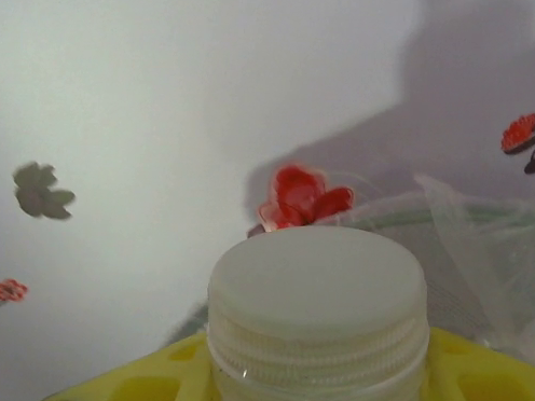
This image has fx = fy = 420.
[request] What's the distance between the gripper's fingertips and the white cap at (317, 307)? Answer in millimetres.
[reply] 29 mm
